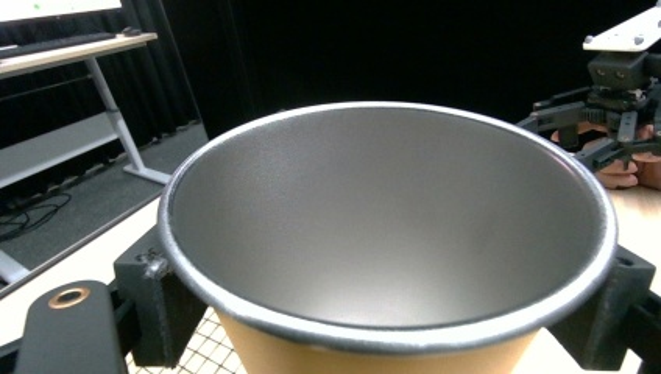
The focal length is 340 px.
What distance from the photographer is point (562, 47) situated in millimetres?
590

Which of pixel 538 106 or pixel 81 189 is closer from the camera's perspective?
pixel 538 106

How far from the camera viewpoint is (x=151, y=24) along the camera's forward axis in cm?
217.5

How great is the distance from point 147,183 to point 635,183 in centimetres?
204.5

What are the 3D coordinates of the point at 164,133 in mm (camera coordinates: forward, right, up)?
(2484, -1224, 399)

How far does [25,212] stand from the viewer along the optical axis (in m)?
1.78

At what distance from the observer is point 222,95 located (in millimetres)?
1454

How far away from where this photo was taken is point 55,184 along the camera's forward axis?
1995 millimetres

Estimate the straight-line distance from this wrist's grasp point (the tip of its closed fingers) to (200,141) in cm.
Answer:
241.4

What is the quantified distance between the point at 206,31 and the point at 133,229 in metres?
1.15

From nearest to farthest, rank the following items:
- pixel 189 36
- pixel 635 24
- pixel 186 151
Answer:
pixel 635 24, pixel 189 36, pixel 186 151

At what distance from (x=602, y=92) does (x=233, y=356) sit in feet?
1.36

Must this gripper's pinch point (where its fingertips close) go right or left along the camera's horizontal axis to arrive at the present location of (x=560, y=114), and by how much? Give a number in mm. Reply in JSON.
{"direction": "right", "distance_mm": 232}

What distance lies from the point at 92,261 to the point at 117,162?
7.017 feet

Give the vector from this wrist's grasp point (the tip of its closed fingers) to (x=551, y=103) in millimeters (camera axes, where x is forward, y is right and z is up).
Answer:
(251, 229, 98)

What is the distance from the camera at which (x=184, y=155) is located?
7.066 feet

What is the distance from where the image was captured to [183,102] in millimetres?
2542

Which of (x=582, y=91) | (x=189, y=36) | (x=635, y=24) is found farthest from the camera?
(x=189, y=36)

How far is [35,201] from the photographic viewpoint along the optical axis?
1864mm

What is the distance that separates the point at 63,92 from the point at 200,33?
1086 mm

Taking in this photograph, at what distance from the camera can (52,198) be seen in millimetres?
1874

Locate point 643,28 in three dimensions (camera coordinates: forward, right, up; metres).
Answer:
(0.297, 0.275, 0.140)

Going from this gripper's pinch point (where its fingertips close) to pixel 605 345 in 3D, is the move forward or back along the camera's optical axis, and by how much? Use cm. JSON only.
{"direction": "back", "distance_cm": 4.1}

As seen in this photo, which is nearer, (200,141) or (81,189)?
(81,189)

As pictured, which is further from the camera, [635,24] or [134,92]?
[134,92]

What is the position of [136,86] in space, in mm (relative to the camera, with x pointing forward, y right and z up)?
(2238, -1293, 672)

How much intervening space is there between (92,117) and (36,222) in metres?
0.59
